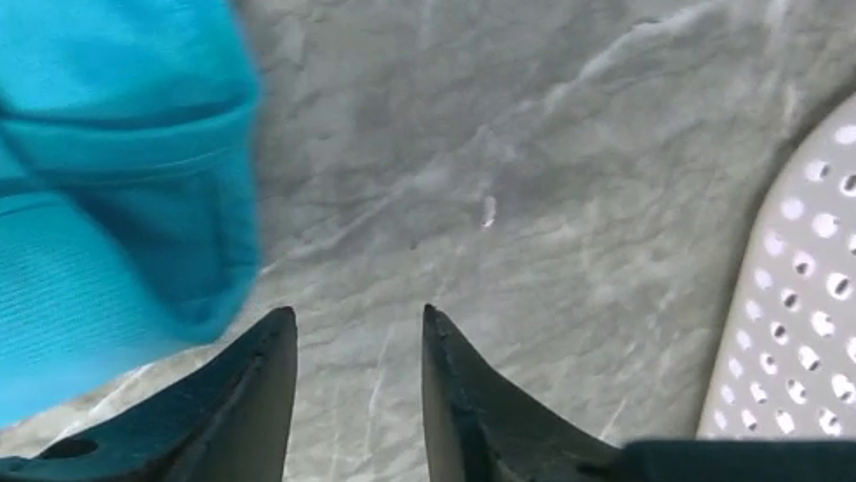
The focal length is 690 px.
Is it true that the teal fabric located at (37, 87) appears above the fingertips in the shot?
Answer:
Yes.
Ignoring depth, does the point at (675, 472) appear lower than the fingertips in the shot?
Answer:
Yes.
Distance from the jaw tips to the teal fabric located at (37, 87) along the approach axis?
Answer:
Around 2.3 centimetres to go.
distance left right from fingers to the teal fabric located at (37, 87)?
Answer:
About 6.0 centimetres left, I think.
